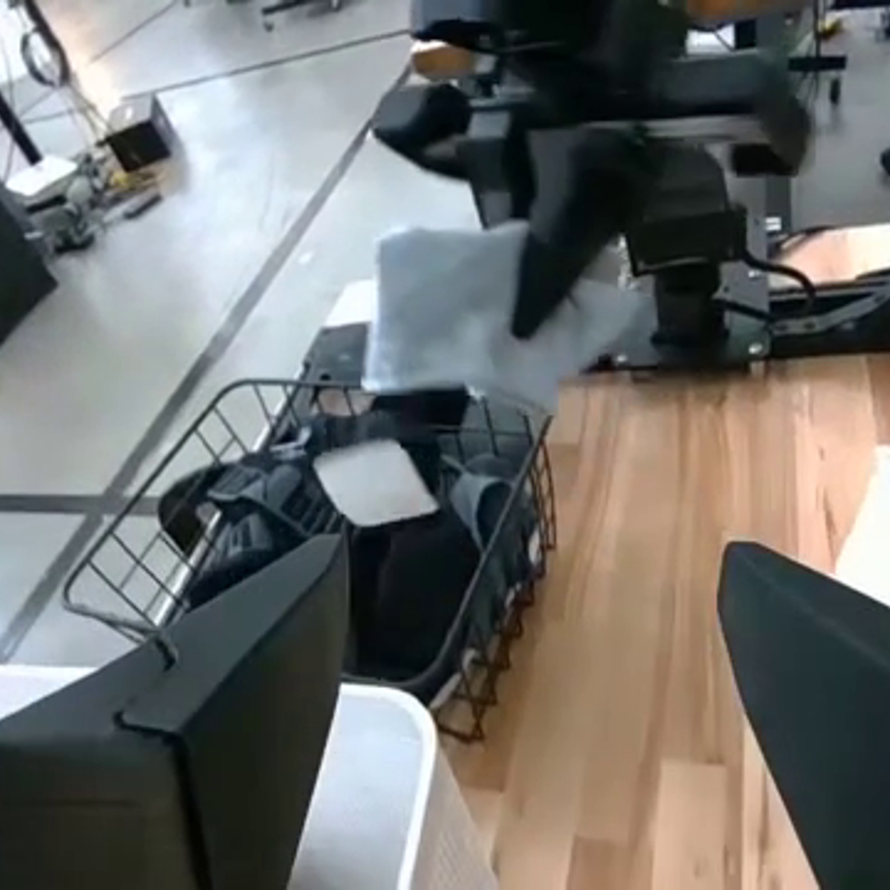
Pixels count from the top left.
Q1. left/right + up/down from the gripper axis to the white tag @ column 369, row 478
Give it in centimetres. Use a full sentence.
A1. Aligning the claw with the white tag @ column 369, row 478 in the tool frame takes 7.1 centimetres left and 13.1 centimetres down.

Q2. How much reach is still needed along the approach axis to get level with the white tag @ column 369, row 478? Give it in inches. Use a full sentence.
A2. The along-axis distance from the fingertips to the white tag @ column 369, row 478 works out to 14.5 inches.

